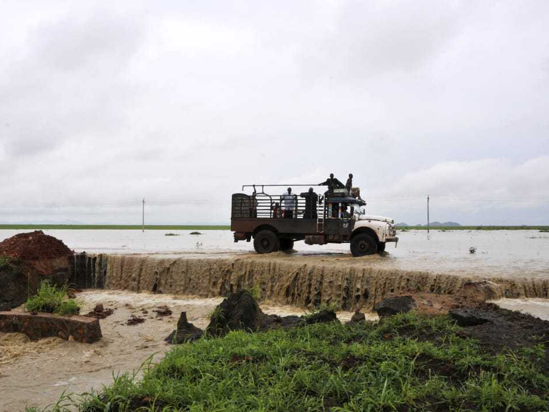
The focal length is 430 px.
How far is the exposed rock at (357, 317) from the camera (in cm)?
799.2
